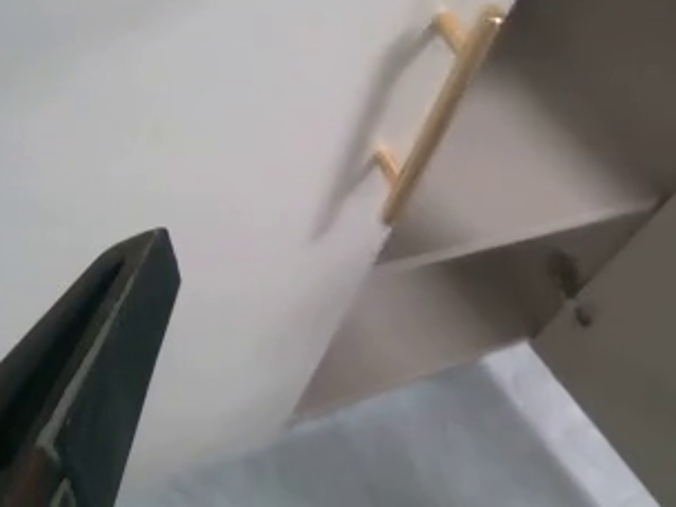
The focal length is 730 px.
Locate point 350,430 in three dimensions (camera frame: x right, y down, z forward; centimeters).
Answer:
(1.7, 21.9, 89.5)

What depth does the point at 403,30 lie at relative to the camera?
0.345m

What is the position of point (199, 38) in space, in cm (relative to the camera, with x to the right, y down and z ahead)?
(-5.5, -8.6, 30.1)

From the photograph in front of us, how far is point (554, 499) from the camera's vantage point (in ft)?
3.030

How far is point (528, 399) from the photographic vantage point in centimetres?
100.5

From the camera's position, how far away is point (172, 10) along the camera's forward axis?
285 millimetres

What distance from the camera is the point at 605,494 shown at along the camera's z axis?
946 millimetres

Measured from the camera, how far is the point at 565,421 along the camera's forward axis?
3.298 feet

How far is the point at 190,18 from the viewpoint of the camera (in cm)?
29.1

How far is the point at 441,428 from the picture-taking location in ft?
3.081

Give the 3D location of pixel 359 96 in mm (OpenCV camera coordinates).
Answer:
(12, -79, 369)

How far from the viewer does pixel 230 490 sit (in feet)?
2.667
